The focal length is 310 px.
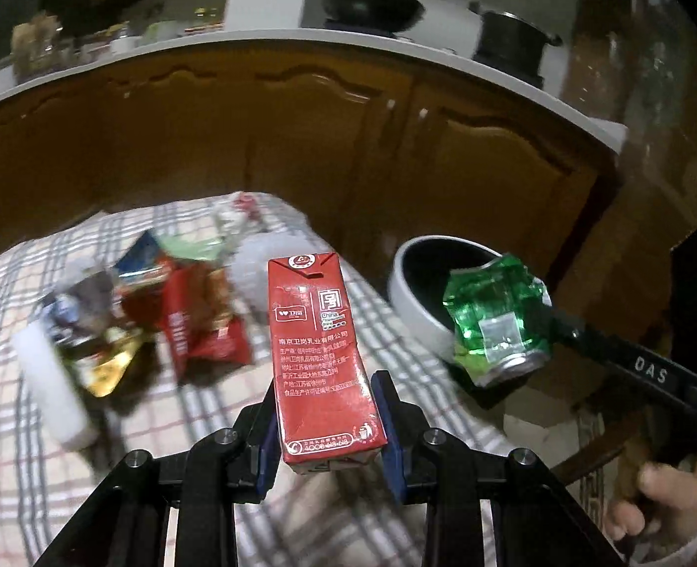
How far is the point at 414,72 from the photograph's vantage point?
529 mm

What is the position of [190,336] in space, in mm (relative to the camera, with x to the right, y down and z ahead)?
(-104, 34, 181)

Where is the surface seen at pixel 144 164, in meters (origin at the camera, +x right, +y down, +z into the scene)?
(-0.755, -0.464, 0.905)

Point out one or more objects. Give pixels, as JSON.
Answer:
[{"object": "checked cloth", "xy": [5, 472]}]

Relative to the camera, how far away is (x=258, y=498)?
6.1 centimetres

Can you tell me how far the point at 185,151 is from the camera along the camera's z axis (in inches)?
32.45

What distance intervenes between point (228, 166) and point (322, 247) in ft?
2.140

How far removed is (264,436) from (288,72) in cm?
77.5

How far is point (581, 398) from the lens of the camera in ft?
2.609

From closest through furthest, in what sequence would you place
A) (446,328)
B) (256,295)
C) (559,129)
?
(256,295) → (446,328) → (559,129)

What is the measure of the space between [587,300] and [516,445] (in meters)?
0.467

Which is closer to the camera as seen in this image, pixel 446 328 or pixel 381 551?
pixel 381 551

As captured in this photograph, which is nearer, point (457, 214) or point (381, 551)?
point (381, 551)

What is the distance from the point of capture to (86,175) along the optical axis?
99.0 cm

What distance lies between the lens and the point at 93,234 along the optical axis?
0.290 m

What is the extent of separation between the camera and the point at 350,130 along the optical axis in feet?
2.141

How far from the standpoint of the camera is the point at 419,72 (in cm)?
52.5

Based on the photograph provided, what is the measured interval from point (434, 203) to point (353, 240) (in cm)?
24.2
